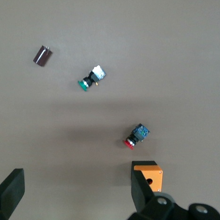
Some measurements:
the green-capped button at [91, 79] alignment move from the tool axis = right: 16 millimetres, up: 95 millimetres
distance, fingertips to the red-capped button at [136, 136] = 415 millimetres
